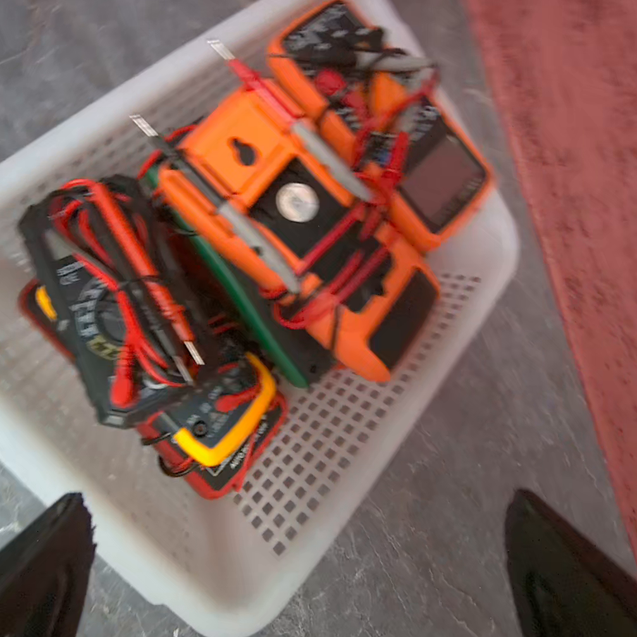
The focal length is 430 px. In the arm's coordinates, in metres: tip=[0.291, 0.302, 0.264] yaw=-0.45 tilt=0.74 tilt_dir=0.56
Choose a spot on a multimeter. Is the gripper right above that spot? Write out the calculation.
Multimeter: pixel (343, 76)
Spot straight below the gripper: (169, 410)
Gap right in the picture ≈ 0.091 m
Gap up in the picture ≈ 0.191 m
Picture right, in the arm's axes = (cos(yaw), sin(yaw)) = (cos(-0.45), sin(-0.45)) = (0.900, -0.435)
Picture up, in the arm's axes = (-sin(yaw), cos(yaw)) = (0.435, 0.900)
Move = gap right × picture right + gap up × picture up = 0.091 × (0.900, -0.435) + 0.191 × (0.435, 0.900) = (0.165, 0.132) m
Target = tip + move = (0.291, 0.302) + (0.165, 0.132) = (0.456, 0.434) m
Distance to move = √(0.165² + 0.132²) = 0.211 m
Lined up (within 0.02 m)? 0.211 ≥ 0.02, so no
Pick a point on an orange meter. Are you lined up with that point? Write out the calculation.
Orange meter: pixel (271, 185)
Spot straight below the gripper: (169, 410)
Gap right in the picture ≈ 0.040 m
Gap up in the picture ≈ 0.115 m
Picture right, in the arm's axes = (cos(yaw), sin(yaw)) = (cos(-0.45), sin(-0.45)) = (0.900, -0.435)
Picture up, in the arm's axes = (-sin(yaw), cos(yaw)) = (0.435, 0.900)
Move = gap right × picture right + gap up × picture up = 0.040 × (0.900, -0.435) + 0.115 × (0.435, 0.900) = (0.086, 0.086) m
Target = tip + move = (0.291, 0.302) + (0.086, 0.086) = (0.377, 0.388) m
Distance to move = √(0.086² + 0.086²) = 0.122 m
Lined up (within 0.02 m)? 0.122 ≥ 0.02, so no
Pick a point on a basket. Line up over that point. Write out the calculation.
Basket: pixel (221, 559)
Spot straight below the gripper: (169, 410)
Gap right in the picture ≈ 0.042 m
Gap up in the picture ≈ -0.093 m
Picture right, in the arm's axes = (cos(yaw), sin(yaw)) = (cos(-0.45), sin(-0.45)) = (0.900, -0.435)
Picture up, in the arm's axes = (-sin(yaw), cos(yaw)) = (0.435, 0.900)
Move = gap right × picture right + gap up × picture up = 0.042 × (0.900, -0.435) + (-0.093) × (0.435, 0.900) = (-0.003, -0.102) m
Target = tip + move = (0.291, 0.302) + (-0.003, -0.102) = (0.288, 0.200) m
Distance to move = √((-0.003)² + (-0.102)²) = 0.102 m
Lined up before the move (within 0.02 m)? 0.102 ≥ 0.02, so no
